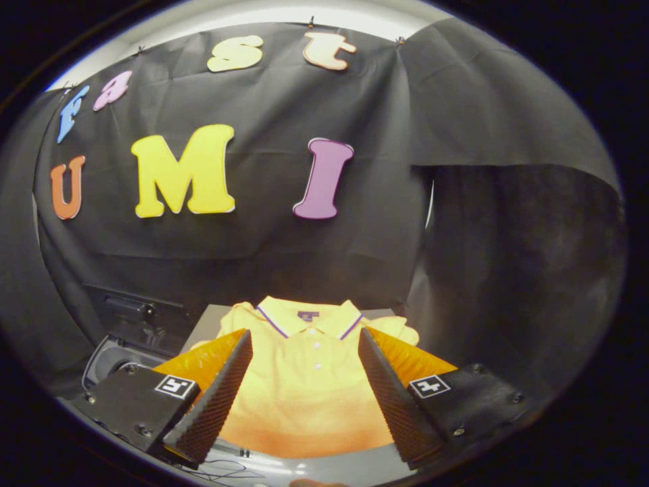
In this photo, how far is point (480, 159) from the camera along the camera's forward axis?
0.378m

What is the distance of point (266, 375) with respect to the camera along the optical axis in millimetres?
205

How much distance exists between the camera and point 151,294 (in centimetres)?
65.0

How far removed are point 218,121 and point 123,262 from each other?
70.0 centimetres

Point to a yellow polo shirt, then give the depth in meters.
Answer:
(305, 385), 0.202 meters

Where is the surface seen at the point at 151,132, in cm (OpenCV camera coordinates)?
(-54.4, -41.7, 42.9)

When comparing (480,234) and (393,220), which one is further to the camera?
(393,220)

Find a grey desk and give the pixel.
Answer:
(343, 467)

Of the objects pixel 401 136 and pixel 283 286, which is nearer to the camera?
pixel 401 136

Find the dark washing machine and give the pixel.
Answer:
(119,338)

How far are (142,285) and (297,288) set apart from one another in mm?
637

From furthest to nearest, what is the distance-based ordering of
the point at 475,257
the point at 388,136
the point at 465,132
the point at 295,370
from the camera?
the point at 388,136 > the point at 475,257 > the point at 465,132 > the point at 295,370

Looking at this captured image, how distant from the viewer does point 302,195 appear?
62.7cm

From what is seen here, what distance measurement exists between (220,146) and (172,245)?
15.71 inches

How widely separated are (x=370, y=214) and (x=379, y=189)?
0.096m

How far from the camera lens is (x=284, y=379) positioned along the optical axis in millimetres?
207

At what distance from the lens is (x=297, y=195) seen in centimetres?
62.5

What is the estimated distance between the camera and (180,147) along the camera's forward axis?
0.484 m

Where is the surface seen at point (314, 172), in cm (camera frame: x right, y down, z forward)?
(-2.6, -23.6, 60.6)

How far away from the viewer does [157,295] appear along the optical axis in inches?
25.86
